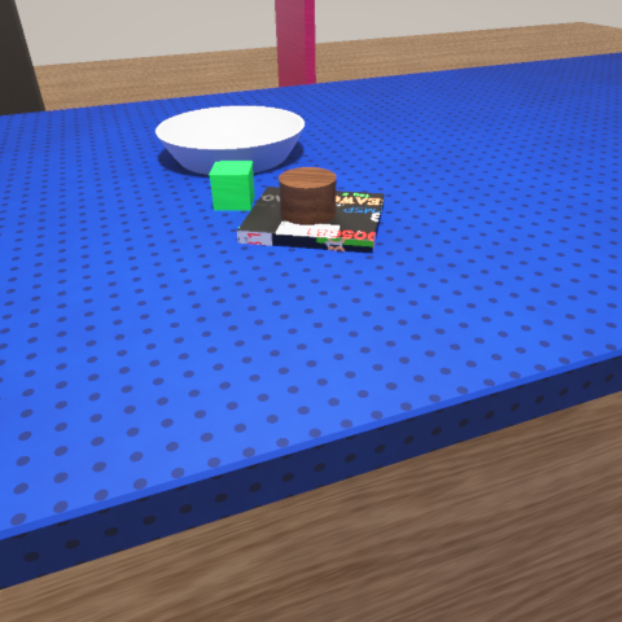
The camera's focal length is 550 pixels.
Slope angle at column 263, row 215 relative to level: 0 degrees
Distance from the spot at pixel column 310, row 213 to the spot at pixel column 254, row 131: 0.219 m
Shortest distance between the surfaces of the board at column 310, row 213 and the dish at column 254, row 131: 0.043 m
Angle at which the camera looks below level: 34 degrees
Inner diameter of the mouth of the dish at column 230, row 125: 0.121 m
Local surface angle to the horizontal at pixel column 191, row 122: 63 degrees
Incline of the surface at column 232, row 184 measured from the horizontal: 90 degrees
